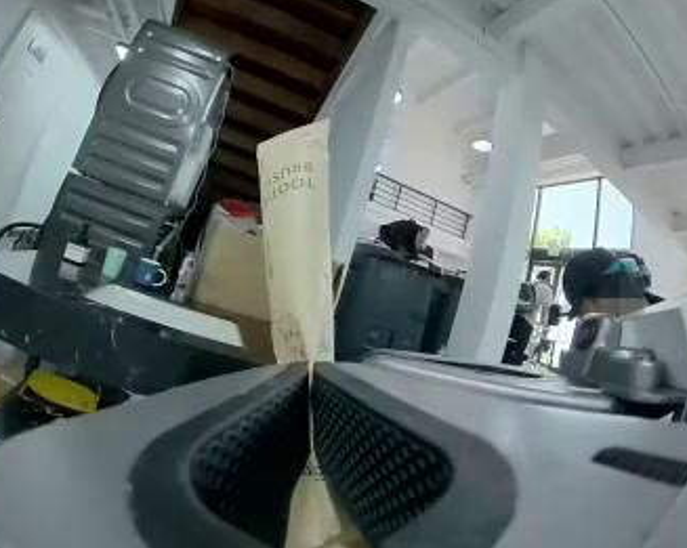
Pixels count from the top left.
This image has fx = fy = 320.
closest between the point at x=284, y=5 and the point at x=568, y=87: The point at x=284, y=5
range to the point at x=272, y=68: 1.9 m
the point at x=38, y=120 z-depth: 2.0 m
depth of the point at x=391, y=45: 1.5 m
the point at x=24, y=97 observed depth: 1.7 m
